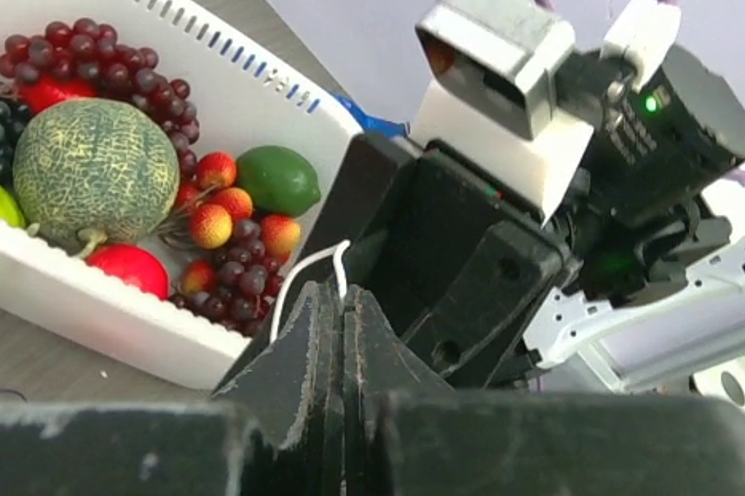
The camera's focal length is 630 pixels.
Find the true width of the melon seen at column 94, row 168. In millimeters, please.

116 millimeters

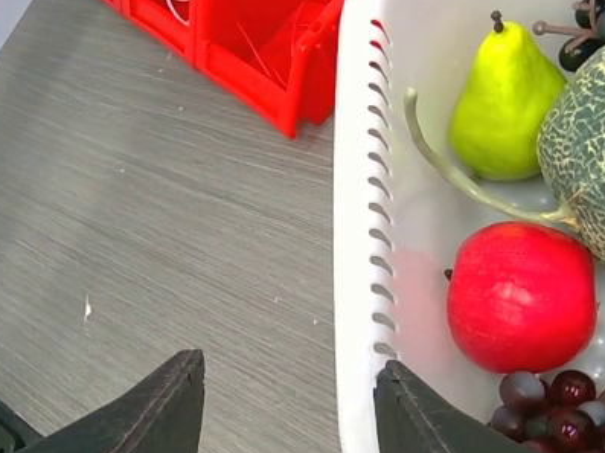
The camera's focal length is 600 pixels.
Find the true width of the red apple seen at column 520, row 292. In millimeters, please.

65 millimeters

